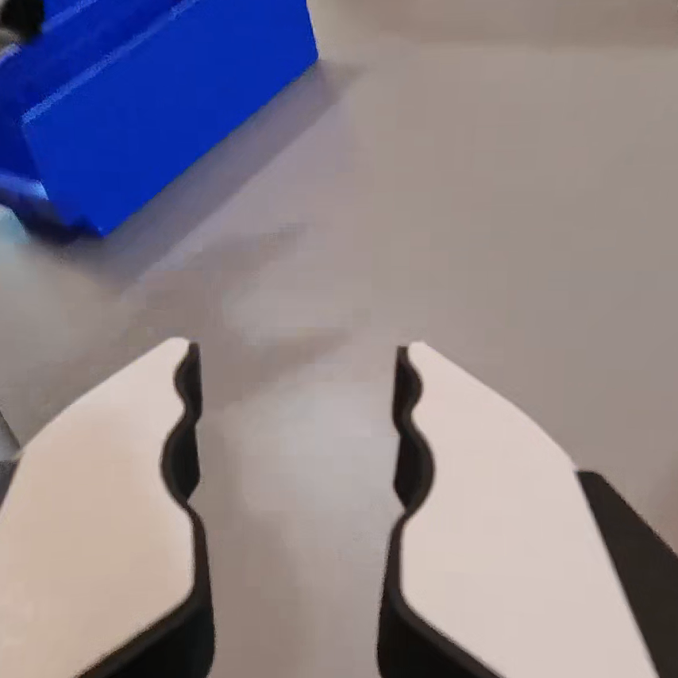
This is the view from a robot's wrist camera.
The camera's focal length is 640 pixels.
Estimate the true distance between point (x=333, y=156) and point (x=114, y=537). Use m. Reply in plain English. Answer: Measured in 3D, the distance from point (x=333, y=156) to point (x=114, y=537) is 0.411 meters.
Estimate the camera's range to point (x=114, y=537). Use m. Reply in plain English. Answer: The camera sees point (x=114, y=537) at a depth of 0.078 meters.
Point (x=611, y=186) and point (x=168, y=284): distance (m)? Reply in plain English. Answer: Going straight from point (x=611, y=186) to point (x=168, y=284) covers 0.261 meters.
does point (x=333, y=156) exceed 0.9 meters in distance from the camera
(yes/no) Answer: no
Quick one: depth of point (x=521, y=572) (m)? Reply in plain English. Answer: The camera depth at point (x=521, y=572) is 0.077 meters.
Camera distance of point (x=611, y=186) (m)? Reply in plain English. Answer: Point (x=611, y=186) has a depth from the camera of 0.337 meters.
